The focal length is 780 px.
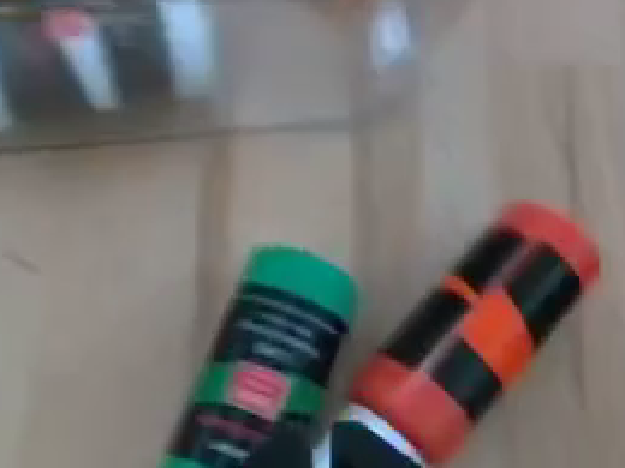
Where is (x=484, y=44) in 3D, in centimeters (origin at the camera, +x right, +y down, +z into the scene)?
(5.8, -6.5, 28.3)

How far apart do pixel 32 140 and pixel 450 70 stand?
0.142 meters

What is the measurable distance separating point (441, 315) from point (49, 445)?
0.119 metres

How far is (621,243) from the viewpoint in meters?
0.263

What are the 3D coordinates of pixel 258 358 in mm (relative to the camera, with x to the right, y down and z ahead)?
(-14, 33, 202)

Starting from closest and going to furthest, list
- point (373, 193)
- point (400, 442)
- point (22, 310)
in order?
point (400, 442), point (22, 310), point (373, 193)

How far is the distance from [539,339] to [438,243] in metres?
0.050

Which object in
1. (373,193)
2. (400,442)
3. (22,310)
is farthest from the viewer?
(373,193)

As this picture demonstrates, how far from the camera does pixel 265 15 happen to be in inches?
10.90

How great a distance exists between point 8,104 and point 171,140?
54 mm

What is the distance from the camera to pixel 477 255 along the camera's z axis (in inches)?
8.79

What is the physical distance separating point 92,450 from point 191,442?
0.134 ft

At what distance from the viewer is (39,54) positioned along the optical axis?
0.731 feet

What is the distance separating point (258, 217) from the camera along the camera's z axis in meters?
0.251

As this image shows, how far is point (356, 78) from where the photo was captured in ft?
0.895

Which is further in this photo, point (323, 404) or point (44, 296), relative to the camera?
point (44, 296)

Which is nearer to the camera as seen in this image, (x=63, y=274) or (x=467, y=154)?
(x=63, y=274)

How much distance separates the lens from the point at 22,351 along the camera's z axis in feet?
0.744

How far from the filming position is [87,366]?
0.228 m

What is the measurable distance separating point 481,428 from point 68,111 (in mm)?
157

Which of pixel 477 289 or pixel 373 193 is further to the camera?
pixel 373 193

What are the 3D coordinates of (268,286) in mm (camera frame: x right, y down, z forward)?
(-12, 14, 210)

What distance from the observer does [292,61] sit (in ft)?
0.892
